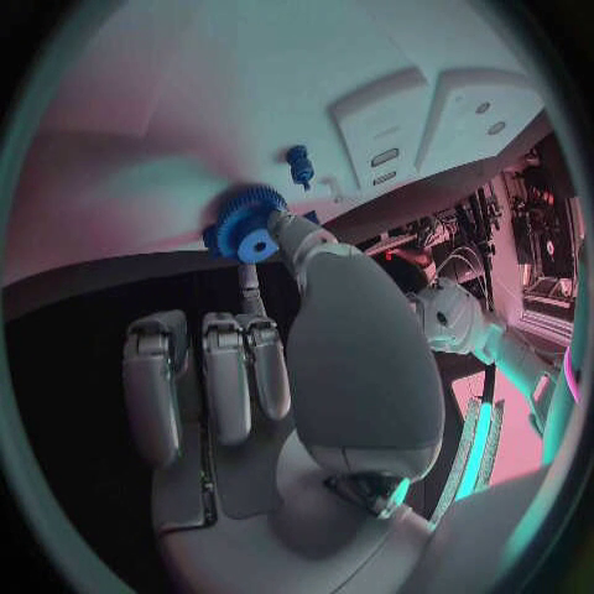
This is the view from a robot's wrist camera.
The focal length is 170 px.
Comparing the spot at pixel (x=281, y=125) with the spot at pixel (x=285, y=170), the nearer to the camera is the spot at pixel (x=281, y=125).
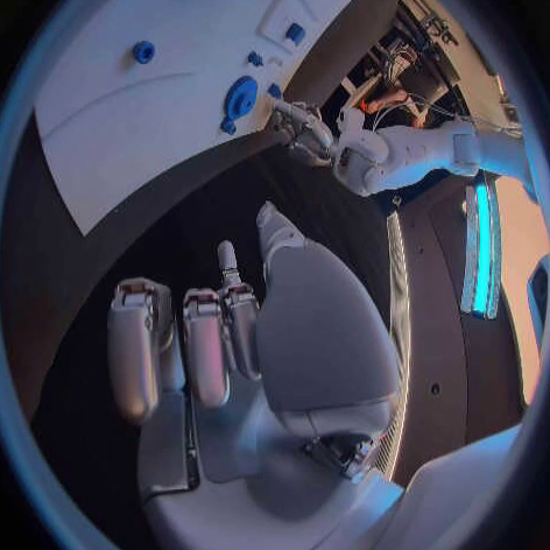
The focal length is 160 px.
Comparing the spot at pixel (x=161, y=217) with the spot at pixel (x=235, y=100), the nearer to the camera is the spot at pixel (x=235, y=100).
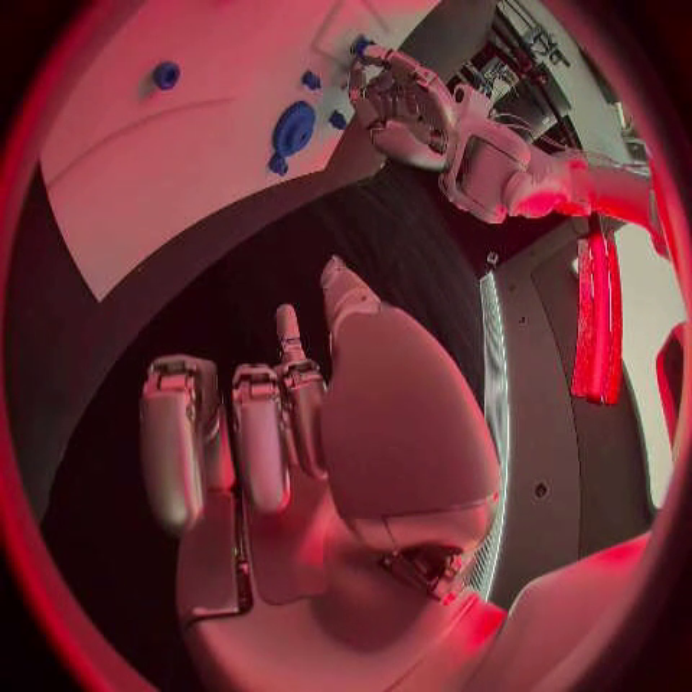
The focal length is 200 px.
Comparing the spot at pixel (x=208, y=165) with the spot at pixel (x=479, y=265), the nearer to the camera is the spot at pixel (x=208, y=165).
